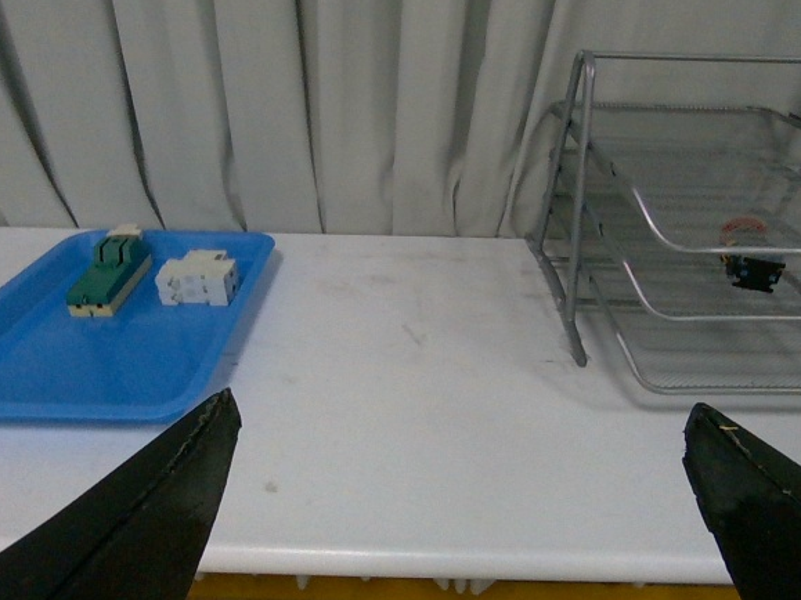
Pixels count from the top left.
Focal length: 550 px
Input: Looking at the picture, what's the actual width of the white block located at <198, 279> in cm?
Output: approximately 8.6cm
Input: How far is the blue tray located at <100, 343> away from the green-and-cream block located at <108, 274> in cm?
Output: approximately 9.1cm
Input: depth from camera for the white block located at <198, 279>
(Unit: cm)
Output: approximately 58.8cm
